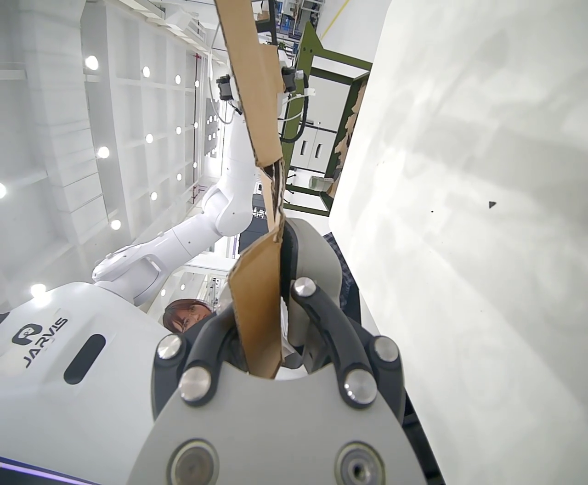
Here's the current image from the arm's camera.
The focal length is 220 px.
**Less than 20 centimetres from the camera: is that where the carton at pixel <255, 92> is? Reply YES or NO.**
YES

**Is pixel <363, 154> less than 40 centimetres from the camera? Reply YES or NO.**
NO

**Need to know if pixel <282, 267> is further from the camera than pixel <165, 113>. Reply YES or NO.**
NO

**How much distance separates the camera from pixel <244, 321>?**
7.9 centimetres

